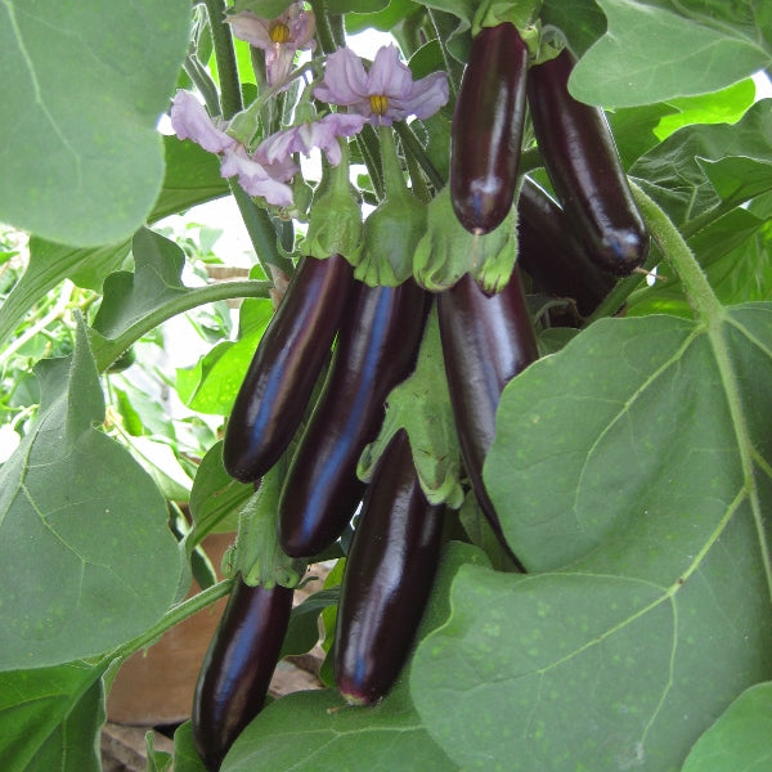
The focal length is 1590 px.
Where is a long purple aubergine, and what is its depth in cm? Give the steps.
Position in the image: (350, 416)
Endpoints: (294, 555), (409, 279)
Size in the image = √((409 - 294)² + (555 - 279)²) = 299 px
Real size ≈ 12.4 cm
Distance from the camera = focal length · real size / size in the image = 1590 · 12.4 / 299 = 65.9 cm
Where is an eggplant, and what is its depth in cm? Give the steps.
Position in the image: (481, 367)
Endpoints: (474, 279), (502, 544)
Size in the image = √((502 - 474)² + (544 - 279)²) = 266 px
Real size ≈ 10.3 cm
Distance from the camera = focal length · real size / size in the image = 1590 · 10.3 / 266 = 61.6 cm
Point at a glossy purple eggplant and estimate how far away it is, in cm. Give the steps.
Position in the image: (385, 578)
Endpoints: (362, 704), (405, 434)
Size in the image = √((405 - 362)² + (704 - 434)²) = 273 px
Real size ≈ 11.1 cm
Distance from the camera = focal length · real size / size in the image = 1590 · 11.1 / 273 = 64.6 cm
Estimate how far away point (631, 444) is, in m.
0.626
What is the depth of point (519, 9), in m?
0.620
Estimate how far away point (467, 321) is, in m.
0.612
